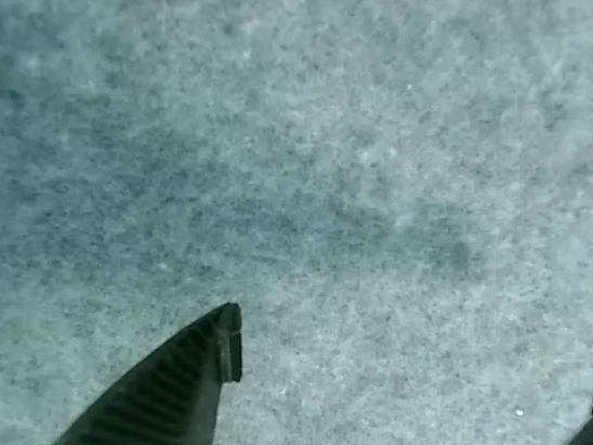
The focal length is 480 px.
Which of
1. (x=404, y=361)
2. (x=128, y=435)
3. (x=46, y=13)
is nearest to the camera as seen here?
(x=128, y=435)

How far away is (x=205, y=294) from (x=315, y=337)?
0.034 meters

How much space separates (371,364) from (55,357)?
0.090 meters

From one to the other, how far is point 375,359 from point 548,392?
0.054 meters

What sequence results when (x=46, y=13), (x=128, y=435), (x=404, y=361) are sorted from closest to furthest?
(x=128, y=435) < (x=46, y=13) < (x=404, y=361)

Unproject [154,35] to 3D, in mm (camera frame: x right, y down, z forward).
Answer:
(-37, -49, 125)

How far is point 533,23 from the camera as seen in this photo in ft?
0.436

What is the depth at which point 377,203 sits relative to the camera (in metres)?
0.136

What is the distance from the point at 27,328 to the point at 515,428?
0.477 feet

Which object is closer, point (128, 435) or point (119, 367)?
point (128, 435)

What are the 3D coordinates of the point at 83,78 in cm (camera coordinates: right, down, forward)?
(-5.5, -3.7, 12.5)

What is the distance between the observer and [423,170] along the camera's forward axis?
13.6 cm

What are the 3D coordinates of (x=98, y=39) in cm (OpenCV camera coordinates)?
(-5.1, -4.7, 12.4)

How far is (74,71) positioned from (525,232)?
13.1cm

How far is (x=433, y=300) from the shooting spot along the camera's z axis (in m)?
0.142

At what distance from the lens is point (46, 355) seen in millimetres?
136

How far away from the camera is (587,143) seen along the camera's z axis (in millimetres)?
138

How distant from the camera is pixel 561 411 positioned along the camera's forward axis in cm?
14.9

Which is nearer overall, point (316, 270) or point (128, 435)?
point (128, 435)

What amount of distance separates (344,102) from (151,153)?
0.054 metres

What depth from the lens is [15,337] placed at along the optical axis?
0.135 metres

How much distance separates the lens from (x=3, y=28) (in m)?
0.122

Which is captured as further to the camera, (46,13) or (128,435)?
(46,13)
